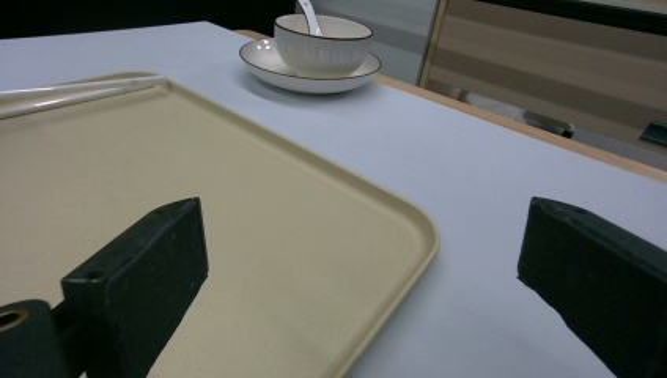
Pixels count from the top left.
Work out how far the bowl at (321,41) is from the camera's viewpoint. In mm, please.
357
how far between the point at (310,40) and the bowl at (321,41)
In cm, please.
1.2
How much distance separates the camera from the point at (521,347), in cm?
17.2
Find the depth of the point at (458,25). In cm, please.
131.5
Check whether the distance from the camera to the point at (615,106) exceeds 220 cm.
no
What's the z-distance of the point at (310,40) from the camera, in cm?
35.6
